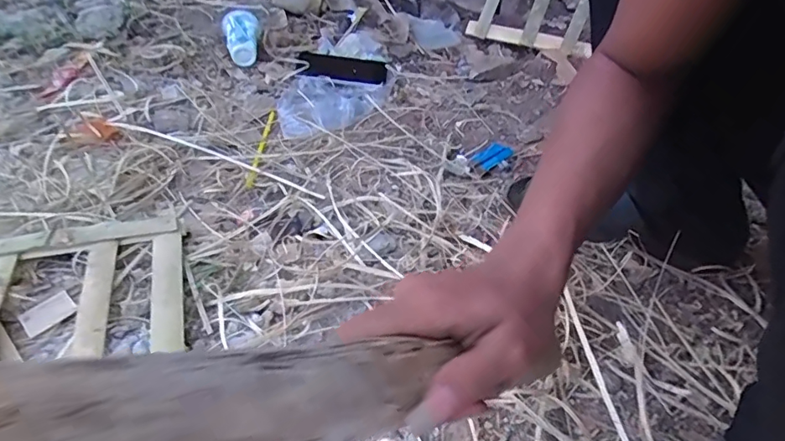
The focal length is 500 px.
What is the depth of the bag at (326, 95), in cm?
86.8
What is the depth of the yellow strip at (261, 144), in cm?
72.6
